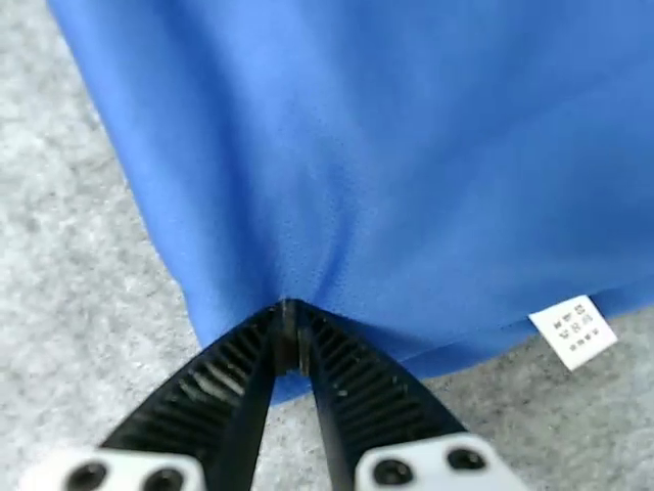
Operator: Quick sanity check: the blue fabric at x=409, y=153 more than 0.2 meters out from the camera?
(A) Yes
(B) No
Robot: (B) No
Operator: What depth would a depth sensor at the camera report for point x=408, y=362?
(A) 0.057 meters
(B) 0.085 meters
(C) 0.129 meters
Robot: (C) 0.129 meters
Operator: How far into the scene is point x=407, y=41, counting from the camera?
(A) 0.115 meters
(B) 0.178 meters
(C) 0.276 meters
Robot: (A) 0.115 meters
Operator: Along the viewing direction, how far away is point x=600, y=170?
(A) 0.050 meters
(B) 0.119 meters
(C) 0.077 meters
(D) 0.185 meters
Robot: (B) 0.119 meters
